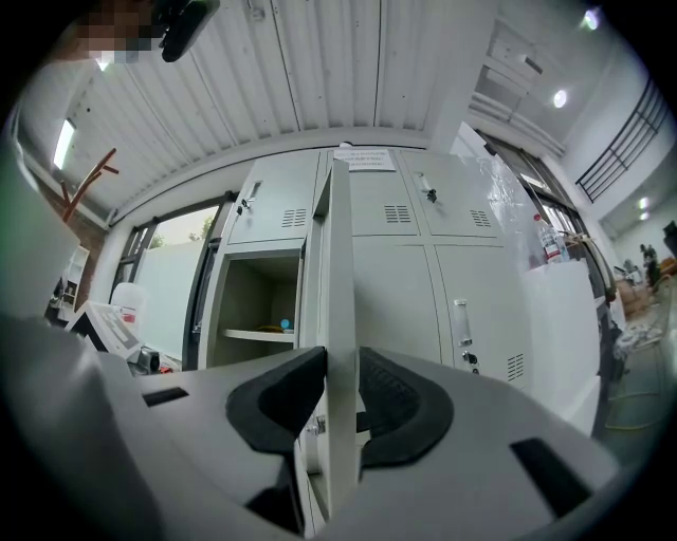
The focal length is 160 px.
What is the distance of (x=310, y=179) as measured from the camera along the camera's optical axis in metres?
0.493

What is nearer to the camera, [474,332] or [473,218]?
[474,332]

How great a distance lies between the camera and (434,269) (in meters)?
0.350

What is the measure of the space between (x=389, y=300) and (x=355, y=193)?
0.323 m

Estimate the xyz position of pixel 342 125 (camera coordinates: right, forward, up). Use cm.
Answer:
(1.8, 124.5, 139.4)

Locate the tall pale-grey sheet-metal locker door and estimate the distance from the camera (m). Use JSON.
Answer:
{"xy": [340, 265], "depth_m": 0.124}

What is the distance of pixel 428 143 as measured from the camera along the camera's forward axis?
1.187 metres

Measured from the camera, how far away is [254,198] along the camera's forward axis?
480 millimetres

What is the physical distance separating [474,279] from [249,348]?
740mm

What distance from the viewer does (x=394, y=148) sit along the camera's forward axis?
1.789ft

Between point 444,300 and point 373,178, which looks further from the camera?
point 373,178

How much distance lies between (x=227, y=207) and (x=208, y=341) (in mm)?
1696

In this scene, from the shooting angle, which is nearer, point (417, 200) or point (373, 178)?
point (417, 200)

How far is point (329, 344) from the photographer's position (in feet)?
0.352

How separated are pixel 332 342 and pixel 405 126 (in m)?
1.951

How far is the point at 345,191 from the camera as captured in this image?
0.144 meters

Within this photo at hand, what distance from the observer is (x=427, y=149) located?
1227mm

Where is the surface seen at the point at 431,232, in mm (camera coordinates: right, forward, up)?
(242, 389, 95)
